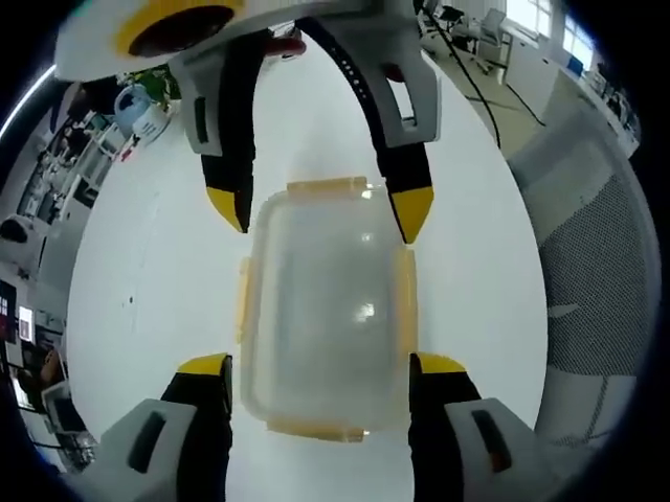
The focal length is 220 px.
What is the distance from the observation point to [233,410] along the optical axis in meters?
0.177

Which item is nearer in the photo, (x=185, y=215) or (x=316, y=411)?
(x=316, y=411)

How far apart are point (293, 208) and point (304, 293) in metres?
0.097

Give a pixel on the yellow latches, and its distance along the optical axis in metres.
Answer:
(403, 303), 0.191 metres

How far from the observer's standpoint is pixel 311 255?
223mm

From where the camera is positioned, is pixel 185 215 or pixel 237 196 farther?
pixel 185 215

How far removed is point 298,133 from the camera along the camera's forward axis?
0.295m

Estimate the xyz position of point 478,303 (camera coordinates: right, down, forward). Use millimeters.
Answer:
(143, 49, 176)

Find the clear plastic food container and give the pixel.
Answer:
[326, 324]

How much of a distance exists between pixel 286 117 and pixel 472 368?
428 millimetres

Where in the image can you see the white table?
[136, 261]

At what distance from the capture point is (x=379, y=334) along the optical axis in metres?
0.186

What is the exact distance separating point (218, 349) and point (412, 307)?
20.7cm

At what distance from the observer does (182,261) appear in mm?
254

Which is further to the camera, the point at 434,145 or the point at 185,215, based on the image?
the point at 185,215

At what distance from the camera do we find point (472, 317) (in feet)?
0.568

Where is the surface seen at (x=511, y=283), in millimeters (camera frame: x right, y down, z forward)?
(189, 32, 174)

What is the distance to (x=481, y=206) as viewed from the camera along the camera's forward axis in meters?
0.208

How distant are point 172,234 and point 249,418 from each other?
0.277 meters

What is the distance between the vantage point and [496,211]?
0.202 m
